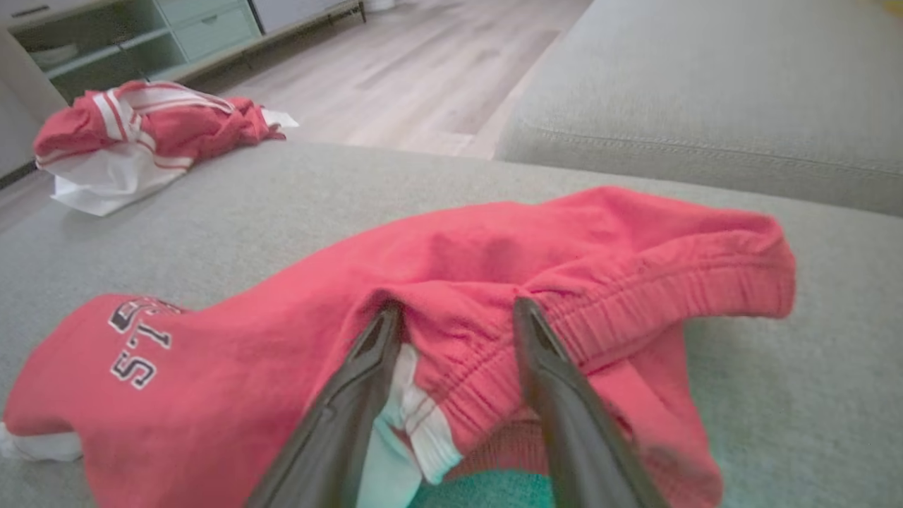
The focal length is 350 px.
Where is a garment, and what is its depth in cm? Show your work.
Position in the image: (123, 142)
Edge pixels: (131, 82), (173, 179)
Apparent span = √((173 - 131)² + (179 - 82)²) = 106 px
True span ≈ 8.8 cm
Depth = focal length · true span / apparent span = 350 · 8.8 / 106 = 29.1 cm
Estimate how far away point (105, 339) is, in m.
0.125
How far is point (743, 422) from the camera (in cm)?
11.7
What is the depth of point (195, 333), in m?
0.110
